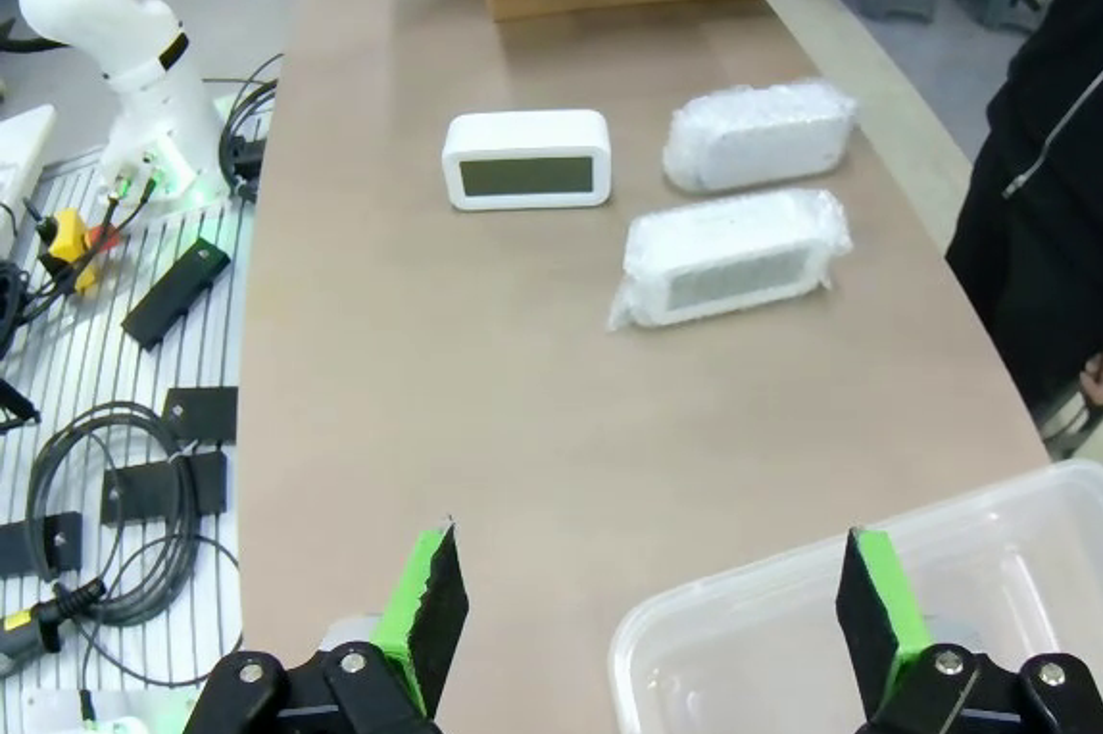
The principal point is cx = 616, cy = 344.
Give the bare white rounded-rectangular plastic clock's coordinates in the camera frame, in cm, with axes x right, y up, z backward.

(-6.9, 15.0, -53.3)

